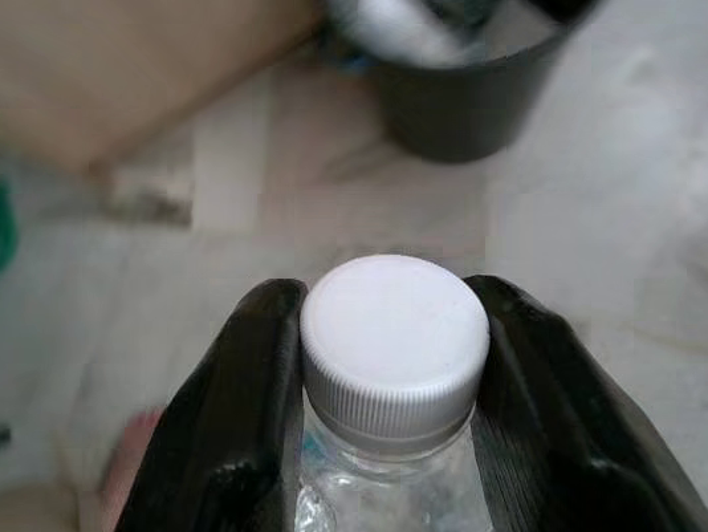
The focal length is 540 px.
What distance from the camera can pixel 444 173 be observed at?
801mm

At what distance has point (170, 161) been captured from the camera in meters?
0.875

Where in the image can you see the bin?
(470, 57)

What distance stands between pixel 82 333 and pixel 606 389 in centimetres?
92.1

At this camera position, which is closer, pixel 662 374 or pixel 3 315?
pixel 662 374

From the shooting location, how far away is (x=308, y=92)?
85.4cm

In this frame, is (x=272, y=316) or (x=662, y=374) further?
(x=662, y=374)

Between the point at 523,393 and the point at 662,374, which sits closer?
the point at 523,393

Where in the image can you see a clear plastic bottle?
(394, 471)

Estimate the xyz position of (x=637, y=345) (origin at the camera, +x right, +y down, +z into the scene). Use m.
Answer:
(0.340, 0.095, 0.658)

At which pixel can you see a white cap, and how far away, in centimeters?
(397,331), 8.2 centimeters

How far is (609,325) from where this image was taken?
67.0 cm

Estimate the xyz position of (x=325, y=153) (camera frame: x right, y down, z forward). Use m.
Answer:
(-0.044, -0.176, 0.833)

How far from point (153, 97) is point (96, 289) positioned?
1.056 ft

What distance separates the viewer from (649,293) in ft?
2.202

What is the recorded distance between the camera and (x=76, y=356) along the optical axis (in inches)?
33.61

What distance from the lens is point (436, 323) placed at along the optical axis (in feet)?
0.271

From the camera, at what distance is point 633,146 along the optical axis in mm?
751

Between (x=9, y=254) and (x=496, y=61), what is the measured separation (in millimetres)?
853

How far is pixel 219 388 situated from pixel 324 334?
0.066 ft
